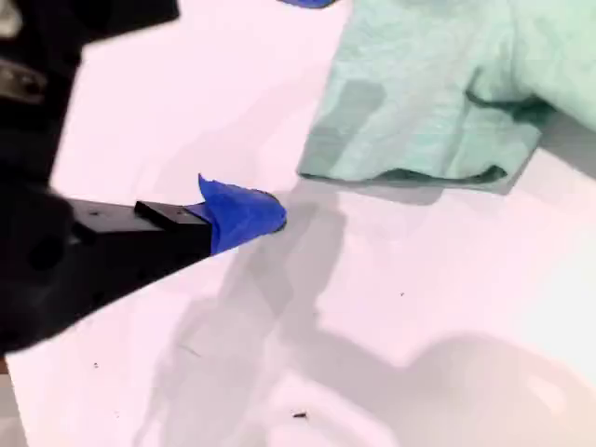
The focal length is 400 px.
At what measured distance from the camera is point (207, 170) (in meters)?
0.247

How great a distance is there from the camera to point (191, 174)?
257mm

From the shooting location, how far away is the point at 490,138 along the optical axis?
0.450ft

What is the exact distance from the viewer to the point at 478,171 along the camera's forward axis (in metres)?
0.136

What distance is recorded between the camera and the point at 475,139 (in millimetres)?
140

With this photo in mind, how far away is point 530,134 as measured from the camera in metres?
0.131

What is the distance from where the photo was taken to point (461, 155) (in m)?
0.141

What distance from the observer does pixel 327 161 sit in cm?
18.2

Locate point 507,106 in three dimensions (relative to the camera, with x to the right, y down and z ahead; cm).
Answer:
(6.3, -4.0, 13.7)

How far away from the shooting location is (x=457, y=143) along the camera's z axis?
14.2cm
